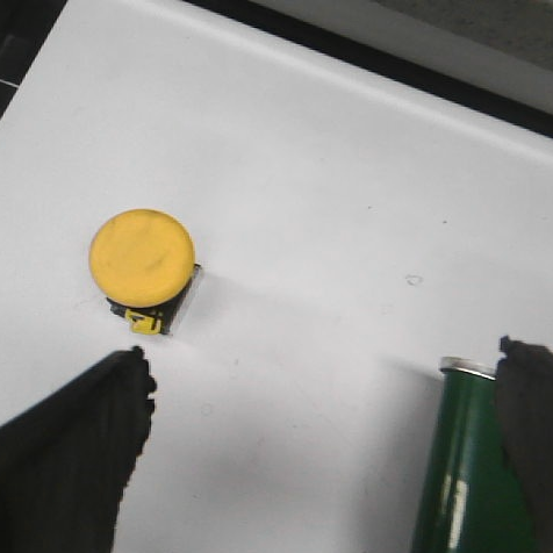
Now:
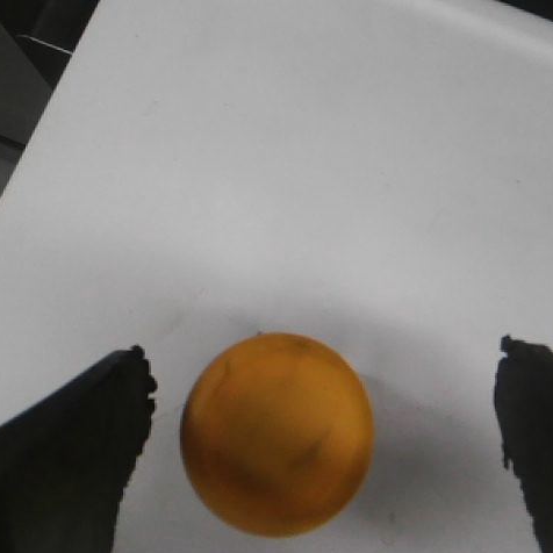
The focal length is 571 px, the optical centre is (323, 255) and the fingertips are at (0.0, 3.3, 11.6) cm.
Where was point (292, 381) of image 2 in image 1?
[149, 228]
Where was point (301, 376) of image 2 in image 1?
[154, 226]
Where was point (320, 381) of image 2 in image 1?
[163, 229]
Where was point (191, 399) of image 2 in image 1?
[93, 242]
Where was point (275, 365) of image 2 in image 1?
[140, 221]
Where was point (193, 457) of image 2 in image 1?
[95, 266]
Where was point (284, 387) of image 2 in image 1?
[144, 232]
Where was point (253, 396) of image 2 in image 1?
[128, 236]
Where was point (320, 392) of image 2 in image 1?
[163, 234]
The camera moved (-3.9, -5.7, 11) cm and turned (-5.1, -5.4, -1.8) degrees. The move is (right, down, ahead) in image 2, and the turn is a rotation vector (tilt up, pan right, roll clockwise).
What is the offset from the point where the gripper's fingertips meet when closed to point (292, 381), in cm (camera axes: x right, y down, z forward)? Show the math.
Match in image 1: (149, 228)
Lens distortion: small
Without the rotation = (149, 228) rotated by (5.1, 5.4, 1.8) degrees = (207, 173)
Parallax in y = 173 − 381 = -208 px
Pixels from centre = 173 − 255 = -82 px
Depth = (focal length × move down − pixels from centre × move ahead) / parallax = (571 × (-5.7) − (-82) × 11) / (-208) = (-3254.7 − (-902)) / (-208) = -2352.7 / (-208) = 11.3 cm
Right of the camera = (x − centre x) × depth / focal length = (292 − 323) × 11.3 / 571 = -0.6 cm
Down from the camera = (y − centre y) × depth / focal length = (381 − 255) × 11.3 / 571 = 2.5 cm
From the fingertips = (right, down, depth) − fingertips = (-0.6, 2.5, 11.3) − (0.0, 3.3, 11.6) = (-0.6, -0.8, -0.3) cm
Between the fingers? yes
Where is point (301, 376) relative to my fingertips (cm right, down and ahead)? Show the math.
Match in image 1: (154, 226)
Lens distortion: small
Without the rotation = (154, 226) rotated by (5.1, 5.4, 1.8) degrees = (212, 172)
Parallax in y = 172 − 376 = -204 px
Pixels from centre = 172 − 255 = -83 px
Depth = (focal length × move down − pixels from centre × move ahead) / parallax = (571 × (-5.7) − (-83) × 11) / (-204) = (-3254.7 − (-913)) / (-204) = -2341.7 / (-204) = 11.5 cm
Right of the camera = (x − centre x) × depth / focal length = (301 − 323) × 11.5 / 571 = -0.4 cm
Down from the camera = (y − centre y) × depth / focal length = (376 − 255) × 11.5 / 571 = 2.4 cm
From the fingertips = (right, down, depth) − fingertips = (-0.4, 2.4, 11.5) − (0.0, 3.3, 11.6) = (-0.4, -0.9, -0.1) cm
Between the fingers? yes
